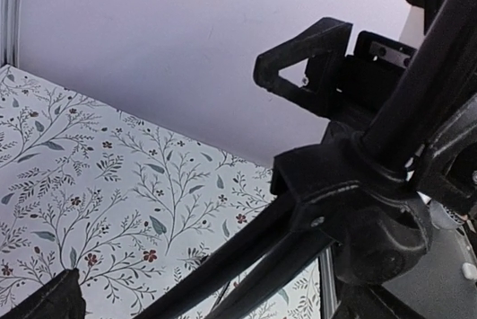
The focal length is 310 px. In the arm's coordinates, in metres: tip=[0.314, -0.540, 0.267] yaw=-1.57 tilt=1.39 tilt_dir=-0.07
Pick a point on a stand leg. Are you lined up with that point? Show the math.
Stand leg: pixel (298, 250)
Spot straight below the gripper: below the picture
Offset right in the picture ≈ 0.029 m
Offset up in the picture ≈ 0.014 m
Picture right, in the arm's axes = (cos(yaw), sin(yaw)) = (cos(-1.57), sin(-1.57)) = (0.001, -1.000)
Picture up, in the arm's axes = (-sin(yaw), cos(yaw)) = (1.000, 0.001)
Move = offset right * picture right + offset up * picture up = 0.029 * (0.001, -1.000) + 0.014 * (1.000, 0.001) = (0.014, -0.029) m
Target = tip + move = (0.314, -0.540) + (0.014, -0.029) = (0.328, -0.569) m
Distance to move = sqrt(0.014^2 + (-0.029)^2) = 0.032 m
Lined up (within 0.02 m)? 0.032 >= 0.02, so no
